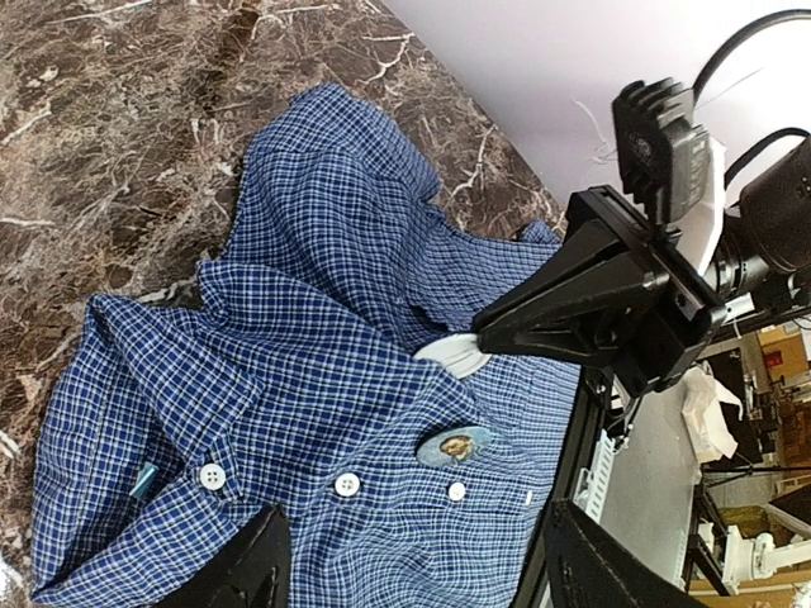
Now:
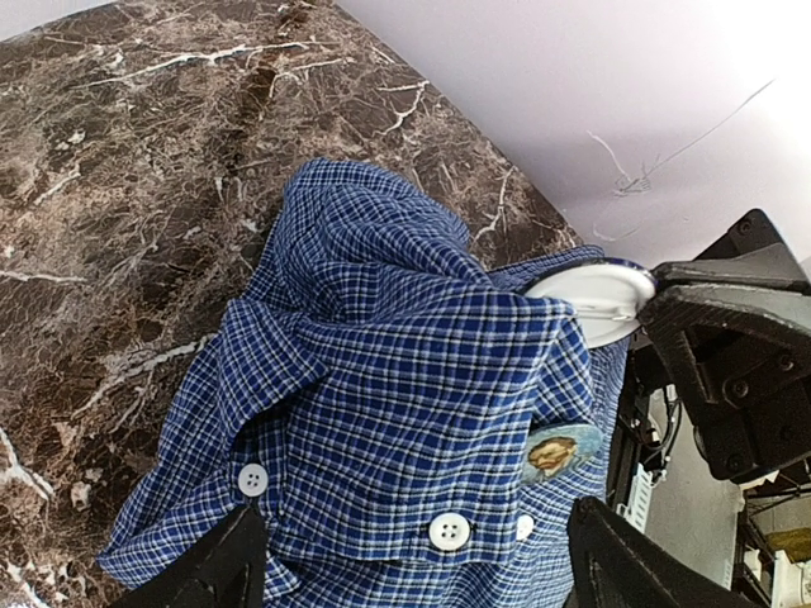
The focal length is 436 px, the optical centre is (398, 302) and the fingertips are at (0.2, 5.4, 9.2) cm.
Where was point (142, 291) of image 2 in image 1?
[112, 236]
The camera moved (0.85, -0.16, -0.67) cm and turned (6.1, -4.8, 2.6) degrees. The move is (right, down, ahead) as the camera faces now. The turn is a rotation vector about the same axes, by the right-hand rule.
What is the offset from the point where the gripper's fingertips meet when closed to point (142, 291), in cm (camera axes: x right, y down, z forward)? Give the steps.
Match in image 1: (112, 236)
Lens distortion: too large to triangulate
Depth: about 25.0 cm
Right of the camera: about -16.6 cm
Down from the camera: about -0.7 cm
Offset = (right, down, depth) - fingertips = (-16.6, -0.7, 25.0) - (0.2, 5.4, 9.2) = (-16.8, -6.1, 15.8) cm
Between the fingers? no
